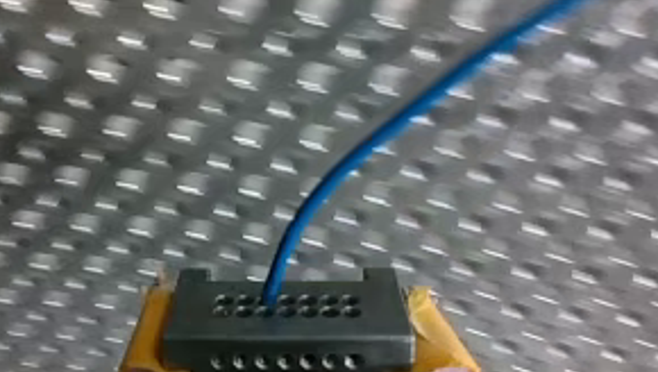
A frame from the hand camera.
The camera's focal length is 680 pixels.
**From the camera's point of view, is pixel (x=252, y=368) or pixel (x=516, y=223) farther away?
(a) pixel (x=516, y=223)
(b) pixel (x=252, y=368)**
(a) pixel (x=516, y=223)

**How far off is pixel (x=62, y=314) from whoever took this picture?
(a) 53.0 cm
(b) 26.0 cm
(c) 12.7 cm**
(b) 26.0 cm

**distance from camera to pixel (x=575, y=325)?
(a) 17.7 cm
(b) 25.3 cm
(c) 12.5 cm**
(b) 25.3 cm

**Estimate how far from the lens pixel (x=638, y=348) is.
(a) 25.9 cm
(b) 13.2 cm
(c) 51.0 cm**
(a) 25.9 cm

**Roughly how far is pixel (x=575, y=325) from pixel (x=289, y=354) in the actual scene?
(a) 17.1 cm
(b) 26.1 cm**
(a) 17.1 cm

